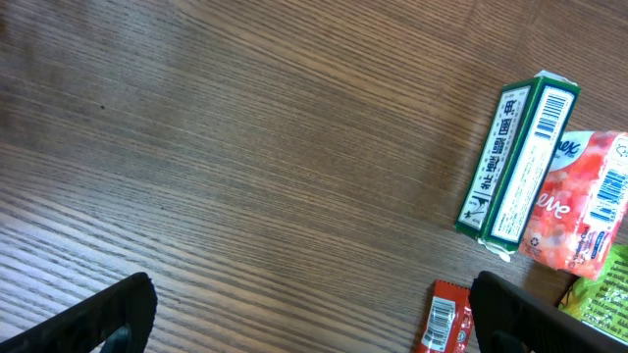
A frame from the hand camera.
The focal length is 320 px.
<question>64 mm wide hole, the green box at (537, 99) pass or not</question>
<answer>yes</answer>
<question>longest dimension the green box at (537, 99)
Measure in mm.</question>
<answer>96</answer>
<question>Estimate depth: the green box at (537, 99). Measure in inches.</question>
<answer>6.5</answer>
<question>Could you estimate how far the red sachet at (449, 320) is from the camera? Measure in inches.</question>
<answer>8.0</answer>
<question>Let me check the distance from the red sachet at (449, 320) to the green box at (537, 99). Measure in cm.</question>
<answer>14.1</answer>
